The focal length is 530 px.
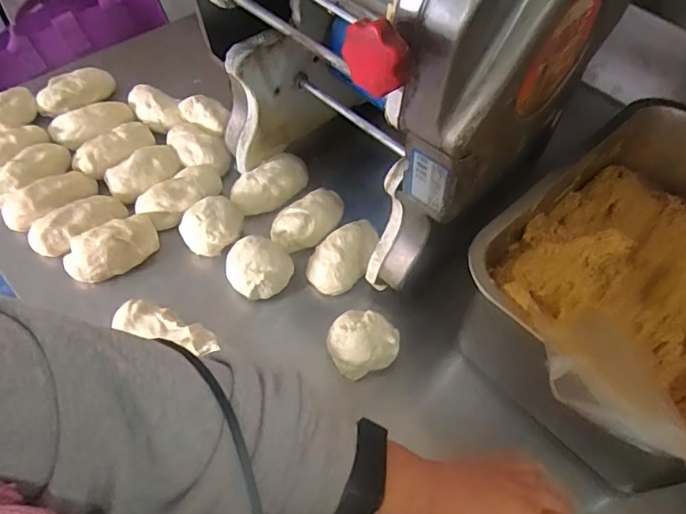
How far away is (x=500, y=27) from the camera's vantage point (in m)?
0.320

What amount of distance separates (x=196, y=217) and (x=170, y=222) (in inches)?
1.90

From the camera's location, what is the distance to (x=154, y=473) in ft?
0.897

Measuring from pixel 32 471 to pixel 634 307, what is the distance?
19.13 inches

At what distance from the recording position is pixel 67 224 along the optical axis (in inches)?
22.20

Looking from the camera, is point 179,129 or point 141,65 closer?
point 179,129

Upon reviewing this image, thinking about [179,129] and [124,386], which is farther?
[179,129]

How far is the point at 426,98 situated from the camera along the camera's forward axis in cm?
34.6

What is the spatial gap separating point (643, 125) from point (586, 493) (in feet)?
1.274

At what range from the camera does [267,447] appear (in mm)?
298

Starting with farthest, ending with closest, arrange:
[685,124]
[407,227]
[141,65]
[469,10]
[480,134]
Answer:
[141,65]
[685,124]
[407,227]
[480,134]
[469,10]

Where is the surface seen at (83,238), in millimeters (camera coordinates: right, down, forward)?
(-273, -20, 554)

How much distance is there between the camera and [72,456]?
0.240m

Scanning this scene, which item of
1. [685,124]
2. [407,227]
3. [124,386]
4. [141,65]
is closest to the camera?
[124,386]

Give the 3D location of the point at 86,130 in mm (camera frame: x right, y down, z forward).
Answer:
(-319, -157, 655)

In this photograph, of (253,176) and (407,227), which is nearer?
(407,227)

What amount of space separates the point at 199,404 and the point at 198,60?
2.054 feet

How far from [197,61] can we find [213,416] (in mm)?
630

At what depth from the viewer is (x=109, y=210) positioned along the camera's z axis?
60.1 centimetres

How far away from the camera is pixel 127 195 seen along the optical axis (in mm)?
610

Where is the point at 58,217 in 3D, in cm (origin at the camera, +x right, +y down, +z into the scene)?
(-30.6, -4.2, 56.7)

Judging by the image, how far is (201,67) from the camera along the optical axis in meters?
0.767

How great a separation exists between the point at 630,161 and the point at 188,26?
664mm
